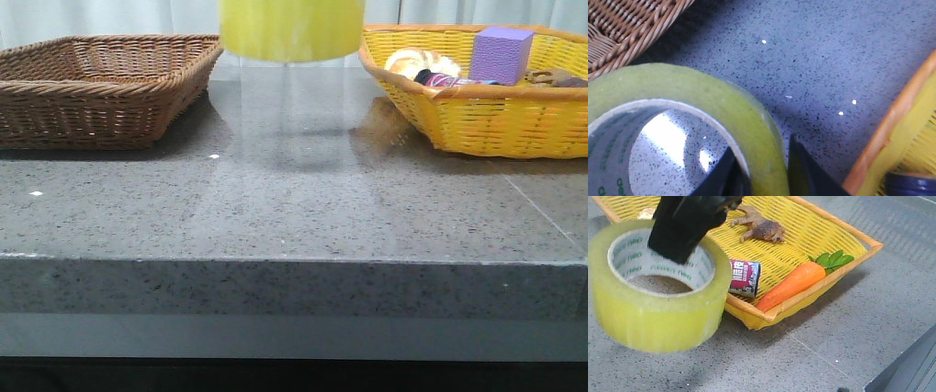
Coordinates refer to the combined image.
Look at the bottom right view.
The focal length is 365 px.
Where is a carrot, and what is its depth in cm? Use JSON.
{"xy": [792, 285], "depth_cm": 48.4}
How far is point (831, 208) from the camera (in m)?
0.802
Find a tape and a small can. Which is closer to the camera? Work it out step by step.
Tape: pixel (659, 299), depth ≈ 26.5 cm
Small can: pixel (744, 277), depth ≈ 47.2 cm
Comparison: 26.5 < 47.2
Closer to the camera: tape
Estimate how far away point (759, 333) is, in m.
0.467
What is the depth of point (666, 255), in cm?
31.3
